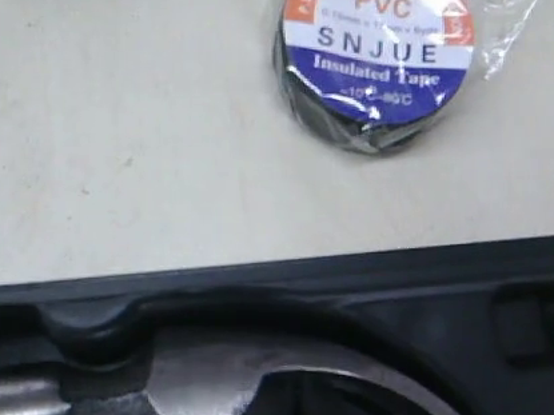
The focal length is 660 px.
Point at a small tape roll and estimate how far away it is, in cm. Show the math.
Location: (375, 40)
Opposite edges: (274, 60), (470, 60)
Apparent size = 470 - 274 = 196 px
Physical size ≈ 5.0 cm
Depth = focal length × physical size / apparent size = 660 × 5.0 / 196 = 16.8 cm
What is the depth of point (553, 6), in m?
0.197
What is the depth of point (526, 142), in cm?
18.6
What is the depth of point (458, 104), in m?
0.186
